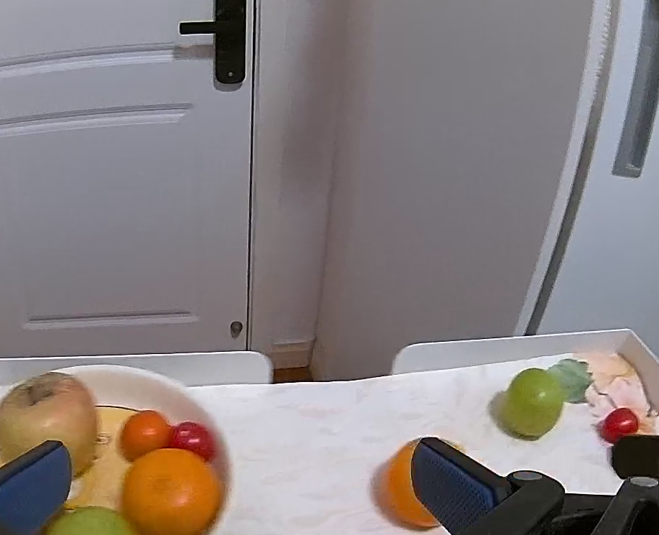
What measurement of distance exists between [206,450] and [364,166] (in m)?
0.812

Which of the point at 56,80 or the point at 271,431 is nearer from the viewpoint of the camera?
the point at 271,431

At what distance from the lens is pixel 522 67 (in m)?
0.516

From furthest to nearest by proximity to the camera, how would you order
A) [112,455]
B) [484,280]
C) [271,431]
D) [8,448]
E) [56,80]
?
[56,80] > [484,280] > [271,431] > [112,455] > [8,448]

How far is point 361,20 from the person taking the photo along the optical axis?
3.231ft

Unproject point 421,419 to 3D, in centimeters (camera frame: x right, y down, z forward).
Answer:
(7.6, 11.9, 41.3)

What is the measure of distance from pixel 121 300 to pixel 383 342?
2.367 ft

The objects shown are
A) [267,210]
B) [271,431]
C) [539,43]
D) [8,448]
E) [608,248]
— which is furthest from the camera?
[267,210]

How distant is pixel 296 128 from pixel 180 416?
94.5 centimetres

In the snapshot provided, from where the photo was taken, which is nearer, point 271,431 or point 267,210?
point 271,431

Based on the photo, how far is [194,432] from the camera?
1.051 feet

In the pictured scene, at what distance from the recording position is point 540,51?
483mm

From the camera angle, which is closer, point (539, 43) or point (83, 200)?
point (539, 43)

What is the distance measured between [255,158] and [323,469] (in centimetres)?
95.8

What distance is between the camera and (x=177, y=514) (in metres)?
0.264

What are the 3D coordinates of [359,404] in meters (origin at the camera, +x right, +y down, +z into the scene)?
(0.025, 0.108, 0.418)

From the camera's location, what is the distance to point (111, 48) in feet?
3.315

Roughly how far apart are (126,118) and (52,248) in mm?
382

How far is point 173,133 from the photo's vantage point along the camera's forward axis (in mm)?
1138

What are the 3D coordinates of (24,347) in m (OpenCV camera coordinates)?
(-0.847, 0.212, 1.317)

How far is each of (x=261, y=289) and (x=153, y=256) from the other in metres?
0.296

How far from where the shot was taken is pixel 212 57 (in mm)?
1076

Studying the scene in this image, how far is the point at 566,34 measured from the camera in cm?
44.0
